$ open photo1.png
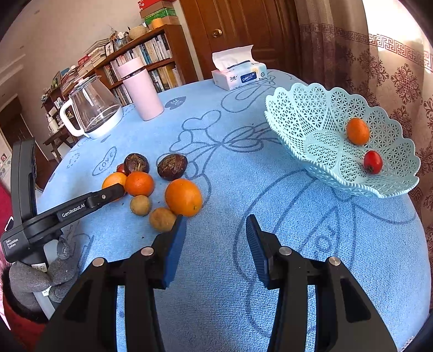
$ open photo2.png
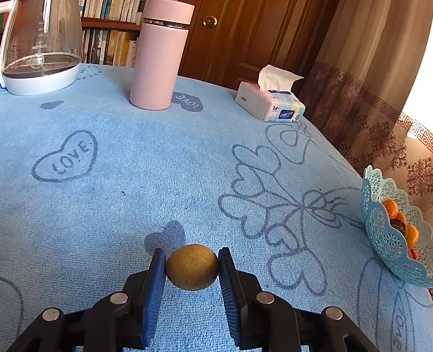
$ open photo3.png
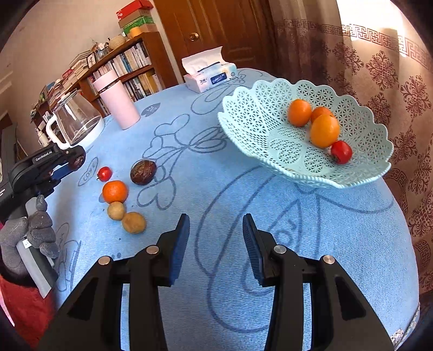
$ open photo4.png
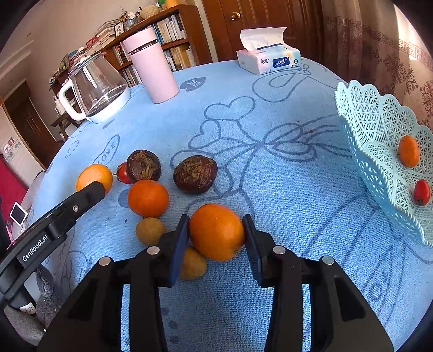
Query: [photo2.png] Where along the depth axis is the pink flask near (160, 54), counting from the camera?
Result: Close to 26.3 centimetres.
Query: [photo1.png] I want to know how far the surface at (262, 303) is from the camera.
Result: Estimated at 9.9 centimetres.
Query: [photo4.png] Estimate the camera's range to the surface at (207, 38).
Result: That's 89.4 centimetres.
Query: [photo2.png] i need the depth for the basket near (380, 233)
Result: 20.1 centimetres.
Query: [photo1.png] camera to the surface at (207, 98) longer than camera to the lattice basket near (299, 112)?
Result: yep
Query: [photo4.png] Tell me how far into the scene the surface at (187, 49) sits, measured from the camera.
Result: About 85.6 centimetres from the camera.
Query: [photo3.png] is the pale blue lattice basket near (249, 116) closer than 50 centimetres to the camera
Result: yep
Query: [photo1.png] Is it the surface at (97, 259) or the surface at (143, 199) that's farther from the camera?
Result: Looks like the surface at (143, 199).
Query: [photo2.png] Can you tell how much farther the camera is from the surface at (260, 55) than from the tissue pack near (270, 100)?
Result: 75.2 centimetres.
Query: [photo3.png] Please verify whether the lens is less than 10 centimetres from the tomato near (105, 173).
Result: nope
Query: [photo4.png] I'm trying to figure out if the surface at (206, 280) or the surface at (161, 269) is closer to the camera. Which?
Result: The surface at (161, 269), by the look of it.
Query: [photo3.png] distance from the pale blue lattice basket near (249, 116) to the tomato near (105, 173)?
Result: Around 25.4 centimetres.
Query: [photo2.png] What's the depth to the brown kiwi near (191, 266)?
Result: Around 10.6 centimetres.
